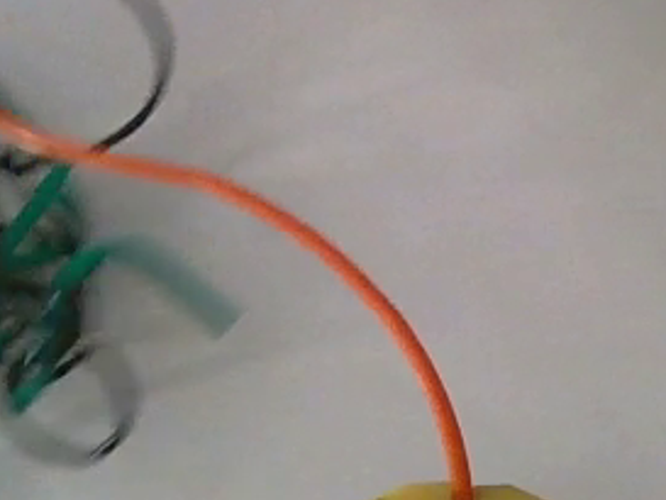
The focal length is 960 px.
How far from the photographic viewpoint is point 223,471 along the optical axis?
168 millimetres

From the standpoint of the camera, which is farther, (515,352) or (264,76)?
(264,76)

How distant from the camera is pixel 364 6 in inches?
7.38

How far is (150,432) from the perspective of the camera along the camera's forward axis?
0.569 feet

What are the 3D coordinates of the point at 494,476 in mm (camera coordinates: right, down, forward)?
(27, 37, 157)

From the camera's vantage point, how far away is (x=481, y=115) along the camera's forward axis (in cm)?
17.5

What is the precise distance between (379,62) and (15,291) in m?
0.078

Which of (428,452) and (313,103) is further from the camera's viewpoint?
(313,103)

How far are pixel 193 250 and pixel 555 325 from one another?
0.067 meters

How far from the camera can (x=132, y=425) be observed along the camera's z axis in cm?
17.5

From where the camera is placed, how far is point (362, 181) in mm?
177

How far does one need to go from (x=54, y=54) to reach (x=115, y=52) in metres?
0.013

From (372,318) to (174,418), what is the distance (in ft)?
0.126

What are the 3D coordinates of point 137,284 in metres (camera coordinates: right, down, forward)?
(-0.035, 0.006, 0.182)

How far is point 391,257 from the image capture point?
0.563 feet

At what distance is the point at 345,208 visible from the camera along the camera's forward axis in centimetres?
17.7

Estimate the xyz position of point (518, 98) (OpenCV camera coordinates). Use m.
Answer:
(0.034, -0.028, 0.174)

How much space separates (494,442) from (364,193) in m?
0.050

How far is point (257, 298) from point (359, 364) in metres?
0.023

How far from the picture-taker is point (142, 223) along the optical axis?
18.6 cm
